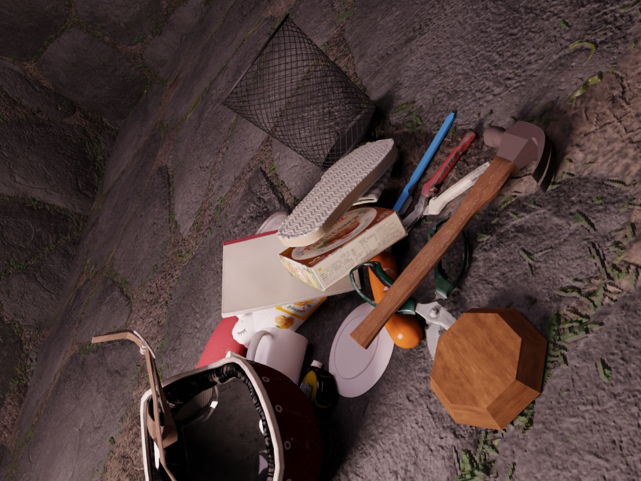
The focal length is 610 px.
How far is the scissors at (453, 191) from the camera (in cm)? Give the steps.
Opposite edges: (476, 136), (403, 223)
Real size across the view ≈ 15.2 cm
Apparent size = √((476 − 403)² + (223 − 136)²) = 114 px
Distance from the camera = focal length × real size / apparent size = 610 × 15.2 / 114 = 81.3 cm
